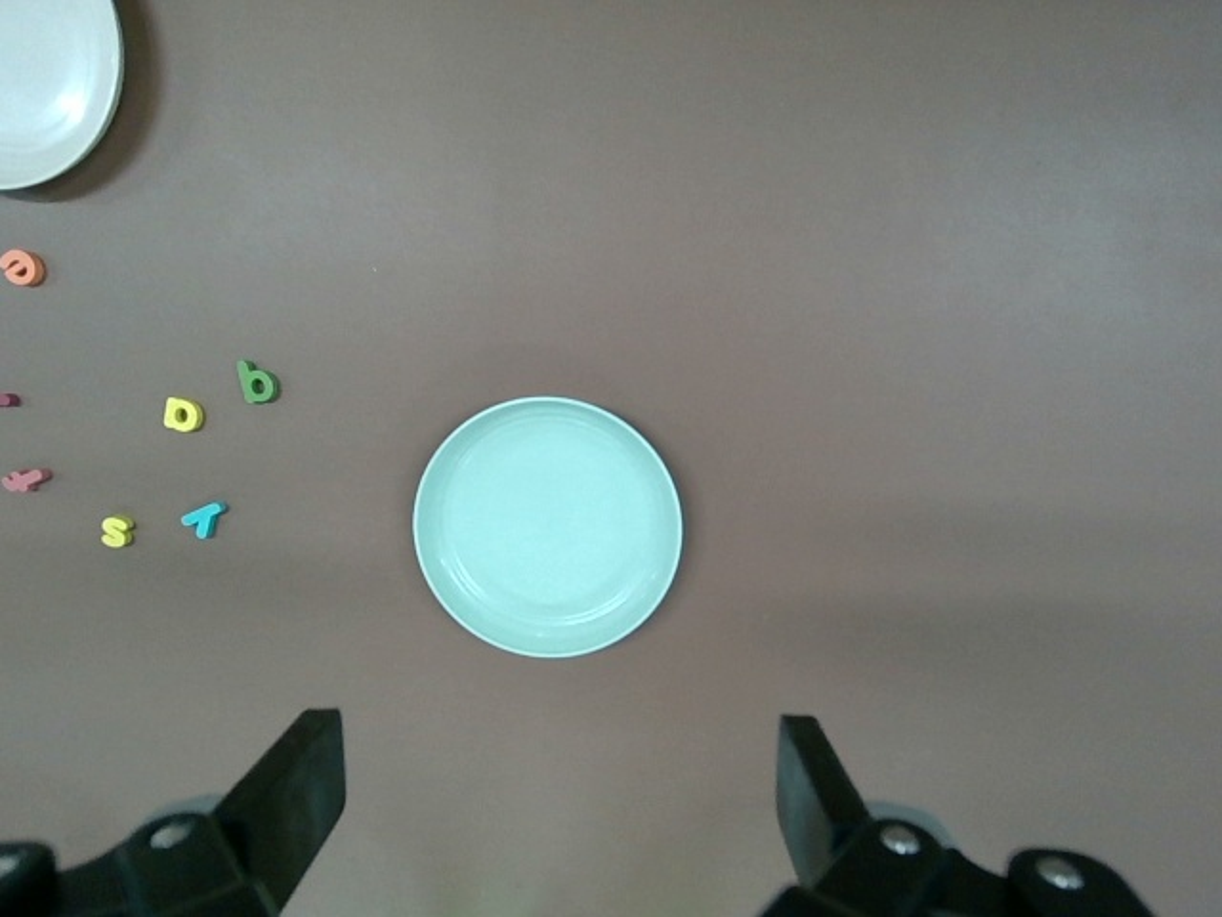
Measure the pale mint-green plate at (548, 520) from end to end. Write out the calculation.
Physical size ≈ 19.9 cm
Endpoints: (415, 527), (680, 527)
Size in the image = 680 − 415 = 265 px
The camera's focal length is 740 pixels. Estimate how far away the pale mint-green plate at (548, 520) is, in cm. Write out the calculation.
Depth = focal length × physical size / size in the image = 740 × 19.9 / 265 = 55.6 cm
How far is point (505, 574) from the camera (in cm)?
57.4
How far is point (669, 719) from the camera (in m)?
0.59
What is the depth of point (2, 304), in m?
0.56
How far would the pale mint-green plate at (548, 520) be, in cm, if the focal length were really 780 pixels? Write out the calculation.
Depth = focal length × physical size / size in the image = 780 × 19.9 / 265 = 58.6 cm
